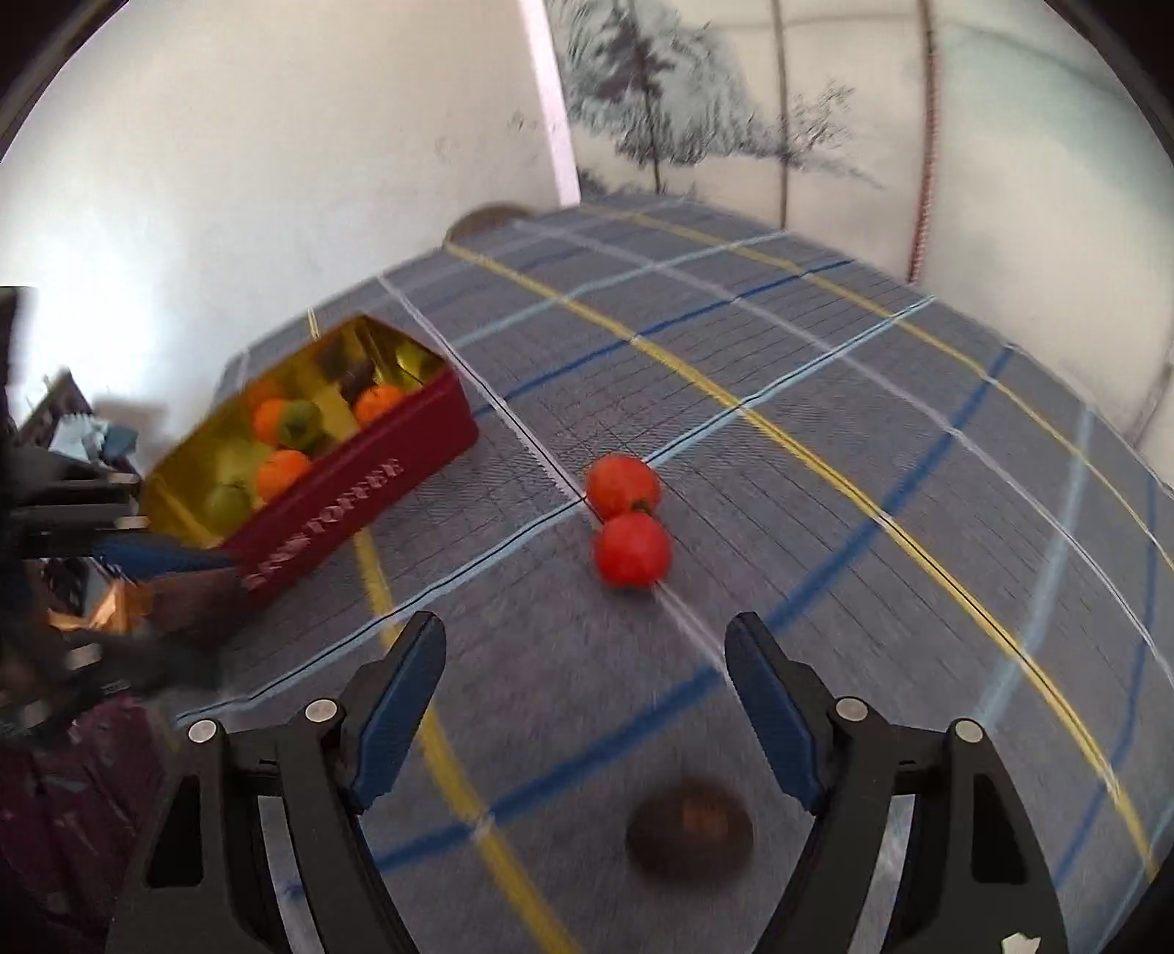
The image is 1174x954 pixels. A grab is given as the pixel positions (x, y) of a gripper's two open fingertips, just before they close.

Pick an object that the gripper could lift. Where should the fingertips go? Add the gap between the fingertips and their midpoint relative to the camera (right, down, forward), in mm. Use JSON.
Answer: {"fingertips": [[572, 539], [685, 528]], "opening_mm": 50, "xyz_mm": [20, 16, 197]}

